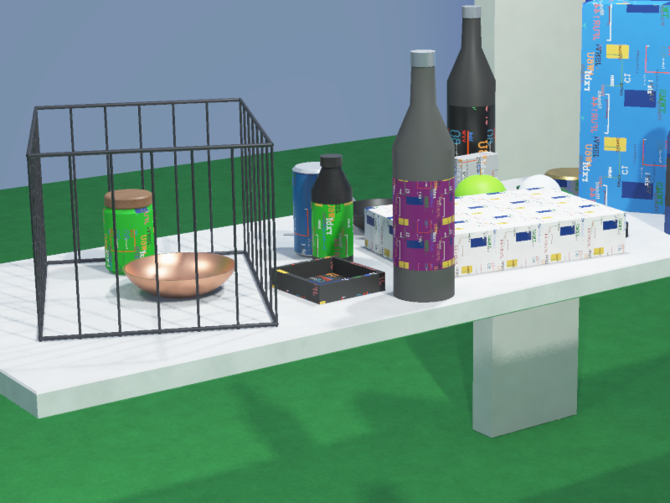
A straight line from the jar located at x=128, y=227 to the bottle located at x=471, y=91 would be 65 cm long.
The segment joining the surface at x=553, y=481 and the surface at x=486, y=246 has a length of 147 cm.
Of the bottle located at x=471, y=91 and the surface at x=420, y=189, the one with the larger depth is the bottle located at x=471, y=91.
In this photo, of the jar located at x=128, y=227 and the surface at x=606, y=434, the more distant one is the surface at x=606, y=434.
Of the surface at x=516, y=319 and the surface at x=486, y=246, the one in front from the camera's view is the surface at x=486, y=246.
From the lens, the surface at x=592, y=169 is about 239 cm away.
